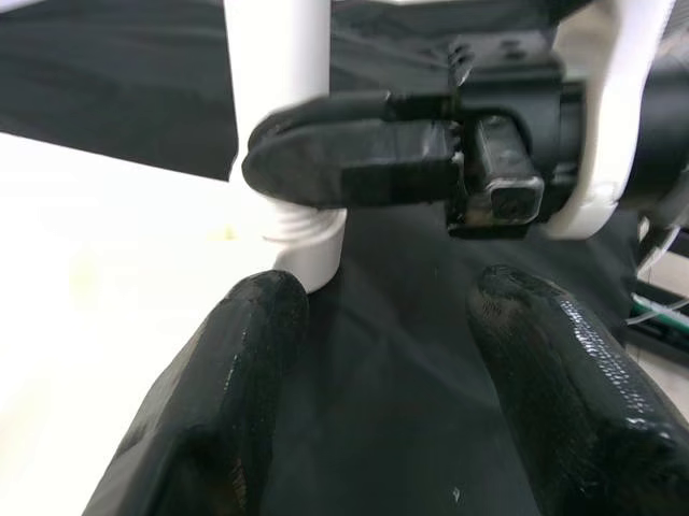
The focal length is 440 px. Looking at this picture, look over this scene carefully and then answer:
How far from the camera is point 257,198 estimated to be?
15.2 centimetres

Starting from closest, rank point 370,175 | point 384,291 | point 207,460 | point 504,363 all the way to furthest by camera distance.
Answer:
point 207,460, point 504,363, point 370,175, point 384,291

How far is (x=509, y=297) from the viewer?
83 mm

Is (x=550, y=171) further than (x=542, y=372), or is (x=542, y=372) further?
(x=550, y=171)

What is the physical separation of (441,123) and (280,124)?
0.049 meters

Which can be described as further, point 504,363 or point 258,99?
point 258,99

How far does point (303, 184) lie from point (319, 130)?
0.051 ft

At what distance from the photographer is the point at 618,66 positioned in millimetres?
104

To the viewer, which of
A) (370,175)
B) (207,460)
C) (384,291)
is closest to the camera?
(207,460)

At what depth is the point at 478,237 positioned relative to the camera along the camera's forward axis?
121 mm

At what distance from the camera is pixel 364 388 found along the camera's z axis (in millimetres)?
176

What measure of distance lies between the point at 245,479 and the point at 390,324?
141mm

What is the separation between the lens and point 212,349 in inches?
2.59

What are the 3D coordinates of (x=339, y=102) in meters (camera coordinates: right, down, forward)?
(-0.003, -0.045, 0.127)

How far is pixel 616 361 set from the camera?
2.42 inches

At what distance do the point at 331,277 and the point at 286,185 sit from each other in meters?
0.083

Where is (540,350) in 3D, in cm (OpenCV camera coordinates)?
(3.0, 1.5, 6.9)

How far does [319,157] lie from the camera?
0.114 meters

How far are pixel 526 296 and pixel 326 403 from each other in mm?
112

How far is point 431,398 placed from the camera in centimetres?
17.4

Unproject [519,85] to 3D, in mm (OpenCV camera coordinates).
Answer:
(42, -42, 107)

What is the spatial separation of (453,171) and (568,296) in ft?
0.147

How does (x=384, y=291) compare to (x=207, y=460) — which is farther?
(x=384, y=291)
